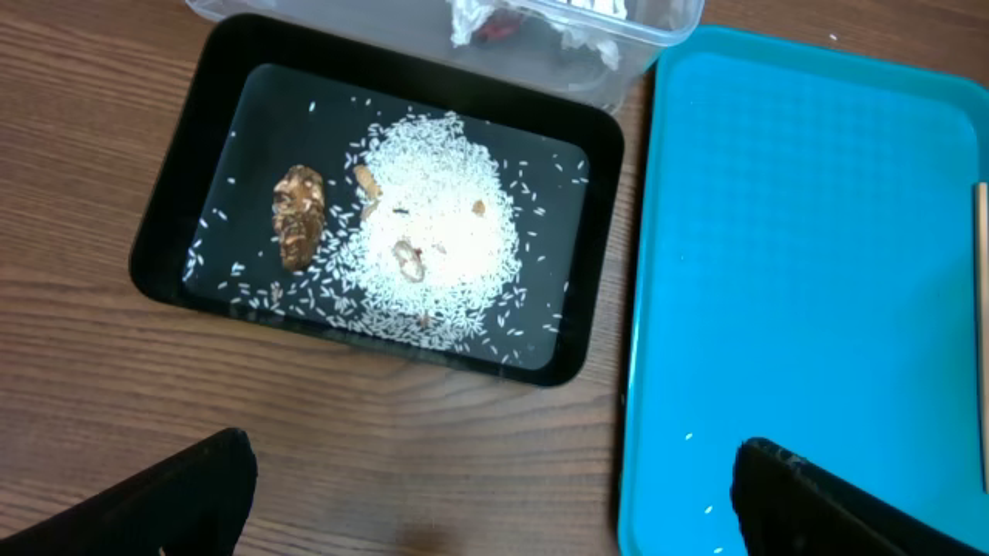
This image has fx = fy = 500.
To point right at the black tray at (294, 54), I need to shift 13.5 cm to the left and 6.1 cm up.
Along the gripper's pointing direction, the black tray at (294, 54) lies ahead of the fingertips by 29.3 cm.
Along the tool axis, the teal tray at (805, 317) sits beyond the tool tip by 25.1 cm.
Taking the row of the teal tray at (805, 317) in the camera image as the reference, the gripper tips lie below it.
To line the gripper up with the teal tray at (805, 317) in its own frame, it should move 23.0 cm to the right and 11.6 cm down.
